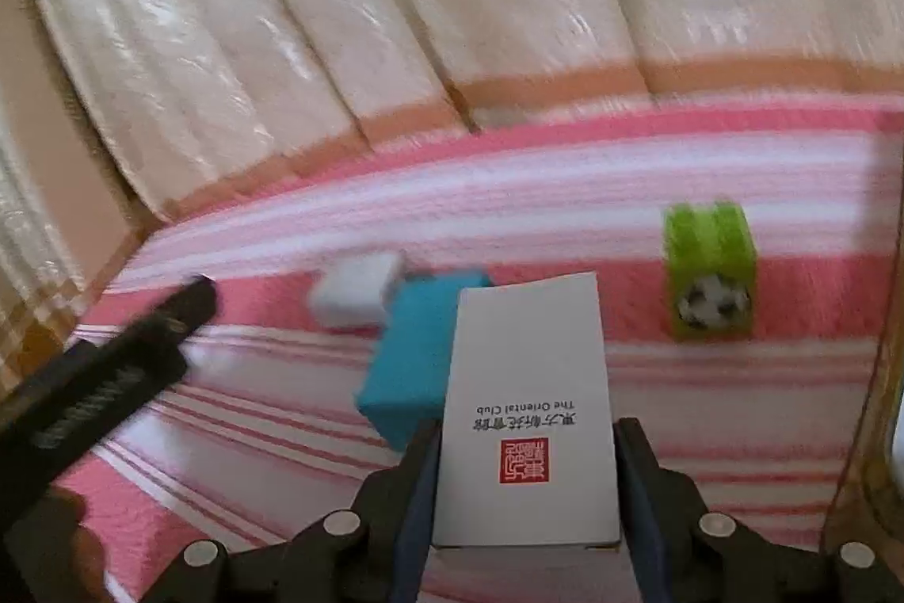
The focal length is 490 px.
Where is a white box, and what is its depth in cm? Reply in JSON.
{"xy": [526, 440], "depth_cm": 10.7}
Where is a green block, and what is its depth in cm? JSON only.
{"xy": [711, 257], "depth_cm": 15.1}
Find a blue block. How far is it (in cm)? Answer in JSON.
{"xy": [407, 379], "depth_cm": 15.7}
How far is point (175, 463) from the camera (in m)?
0.196
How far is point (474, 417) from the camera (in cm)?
11.3
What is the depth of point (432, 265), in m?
0.258
